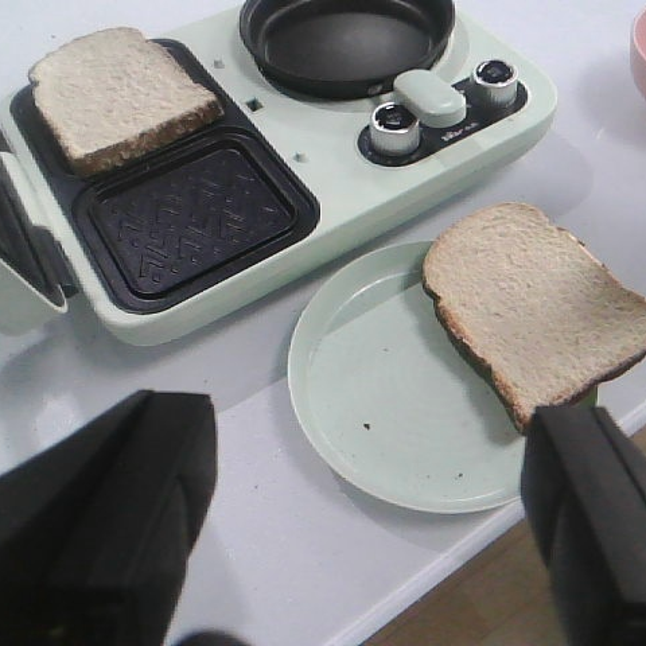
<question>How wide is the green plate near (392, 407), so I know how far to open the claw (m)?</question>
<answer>0.109 metres.</answer>
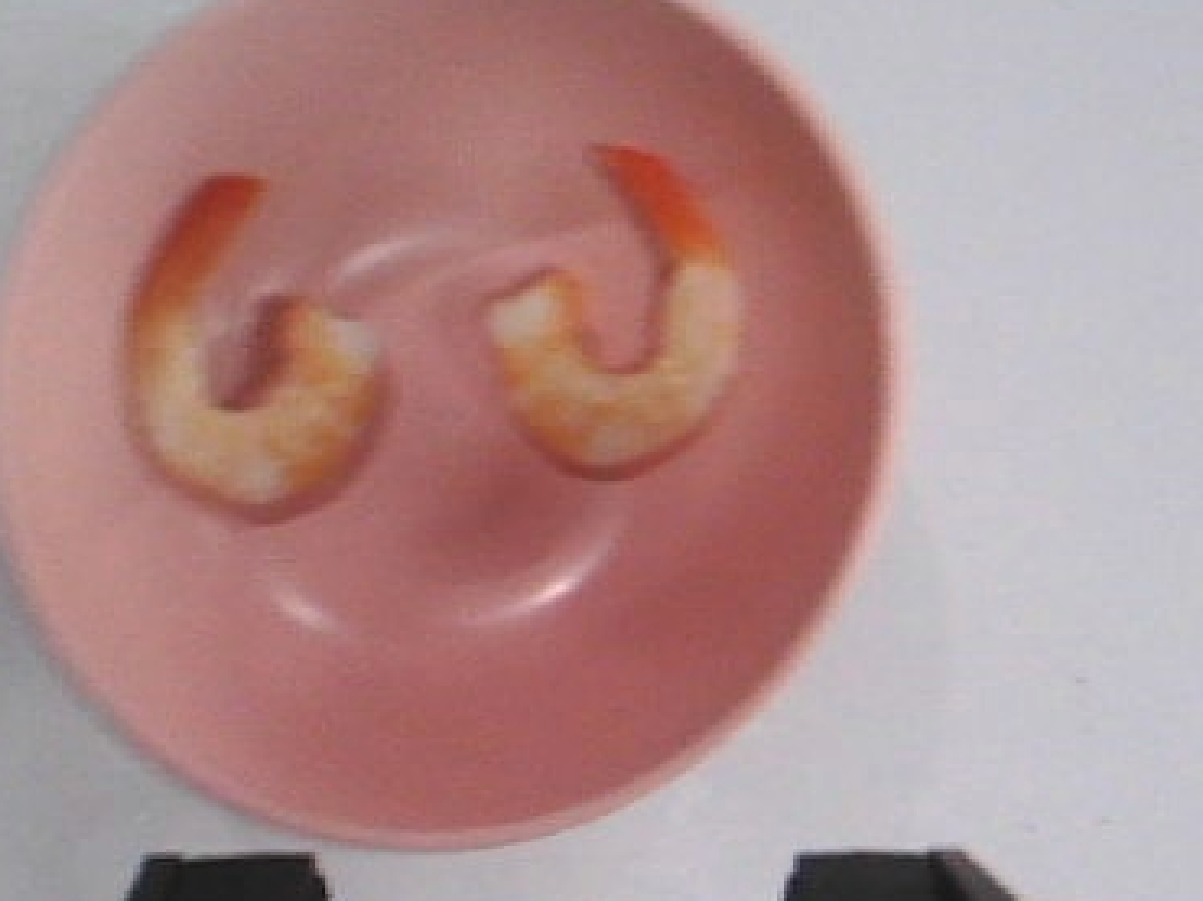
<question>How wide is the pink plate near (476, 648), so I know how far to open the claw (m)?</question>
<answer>0.131 metres.</answer>
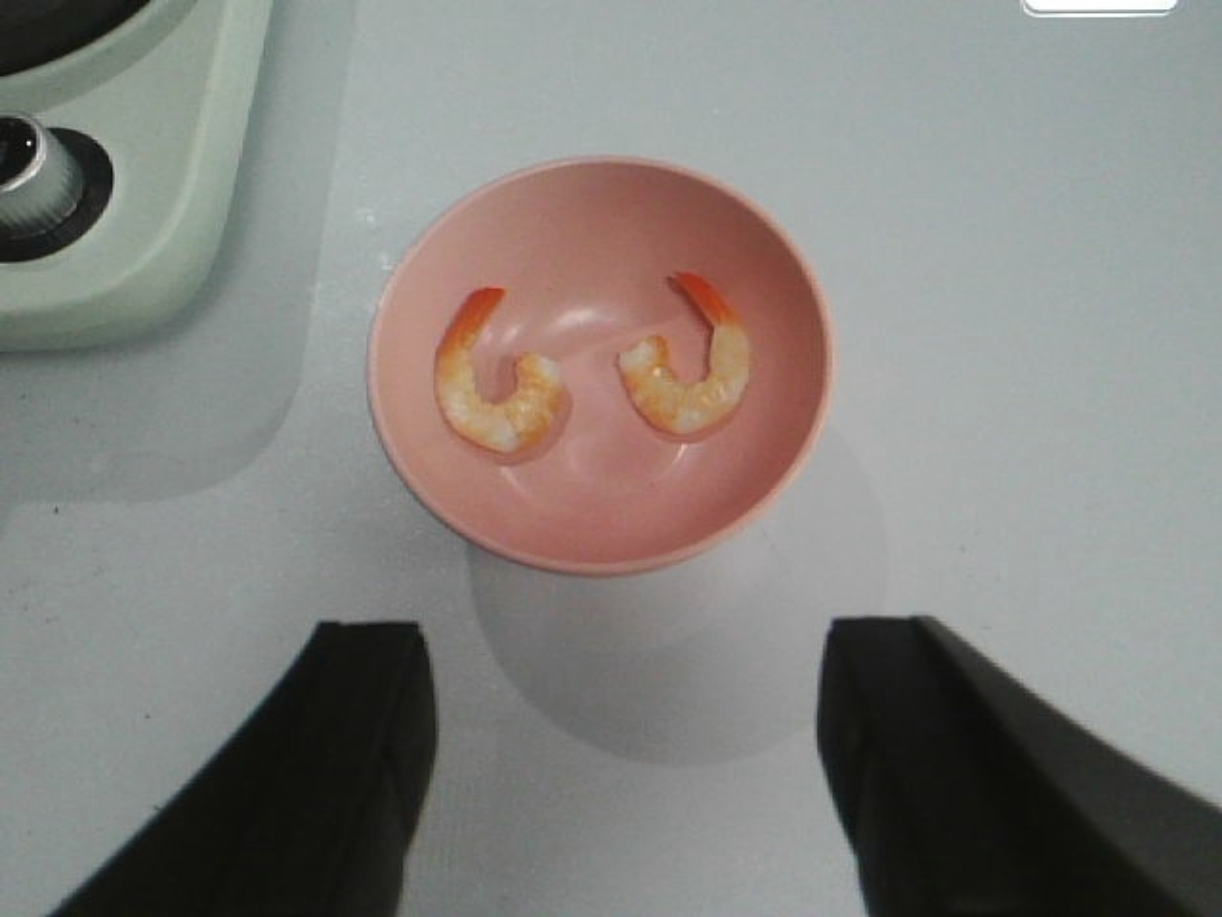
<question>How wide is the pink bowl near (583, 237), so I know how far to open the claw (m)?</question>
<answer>0.134 metres.</answer>
